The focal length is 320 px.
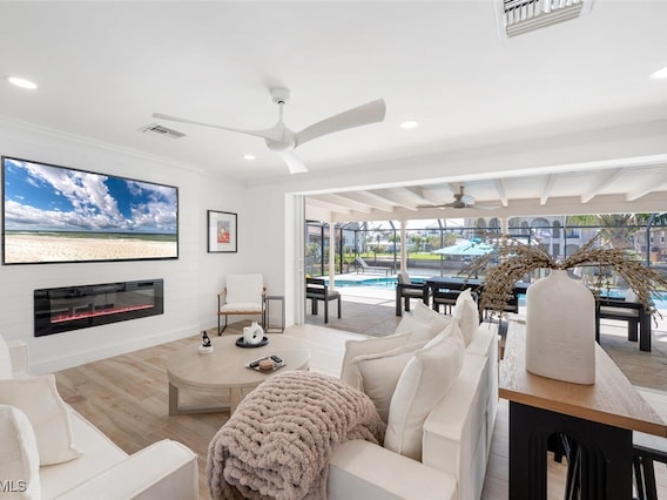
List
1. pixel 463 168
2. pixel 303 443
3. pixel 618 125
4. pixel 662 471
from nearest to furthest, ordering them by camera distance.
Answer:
pixel 303 443 → pixel 662 471 → pixel 618 125 → pixel 463 168

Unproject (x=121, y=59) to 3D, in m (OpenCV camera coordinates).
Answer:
(-1.32, -1.19, 1.91)

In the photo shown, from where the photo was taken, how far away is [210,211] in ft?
15.9

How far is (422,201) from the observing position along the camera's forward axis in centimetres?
735

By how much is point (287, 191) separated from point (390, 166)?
5.72 feet

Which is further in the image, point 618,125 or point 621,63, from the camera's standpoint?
point 618,125

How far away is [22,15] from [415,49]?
209cm

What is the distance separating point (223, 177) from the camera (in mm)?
5055

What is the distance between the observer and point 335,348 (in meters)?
4.08

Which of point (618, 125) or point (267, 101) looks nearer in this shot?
point (267, 101)

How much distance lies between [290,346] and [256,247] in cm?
297

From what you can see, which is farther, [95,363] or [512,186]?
[512,186]

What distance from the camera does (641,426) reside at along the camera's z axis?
3.47ft

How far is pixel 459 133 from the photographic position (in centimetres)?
321

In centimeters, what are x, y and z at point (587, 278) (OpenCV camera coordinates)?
(111, 13, 143)

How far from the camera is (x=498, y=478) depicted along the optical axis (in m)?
1.89

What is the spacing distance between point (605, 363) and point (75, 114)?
410 centimetres

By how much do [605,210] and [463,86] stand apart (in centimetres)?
660

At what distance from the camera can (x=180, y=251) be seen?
4351 mm

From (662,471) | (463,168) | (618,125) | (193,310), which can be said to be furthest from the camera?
(193,310)

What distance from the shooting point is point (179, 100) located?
244cm

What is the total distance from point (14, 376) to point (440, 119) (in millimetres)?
3656

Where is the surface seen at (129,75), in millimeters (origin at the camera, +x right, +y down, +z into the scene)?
(-1394, -1189, 2095)
